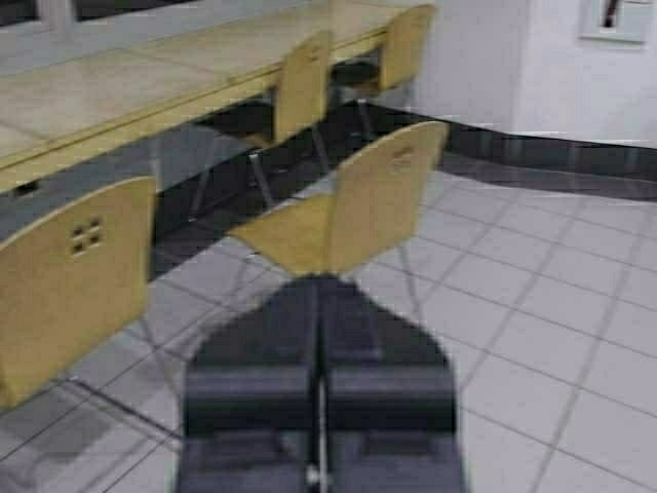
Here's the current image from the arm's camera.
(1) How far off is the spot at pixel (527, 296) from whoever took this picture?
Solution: around 2.3 m
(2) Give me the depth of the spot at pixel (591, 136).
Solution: around 3.1 m
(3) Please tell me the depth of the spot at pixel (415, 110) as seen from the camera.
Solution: around 3.2 m
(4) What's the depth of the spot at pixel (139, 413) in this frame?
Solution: around 1.8 m
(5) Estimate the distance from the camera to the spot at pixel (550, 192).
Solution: around 3.0 m
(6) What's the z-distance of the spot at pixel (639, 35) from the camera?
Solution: around 2.8 m
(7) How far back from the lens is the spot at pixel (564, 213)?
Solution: around 2.8 m
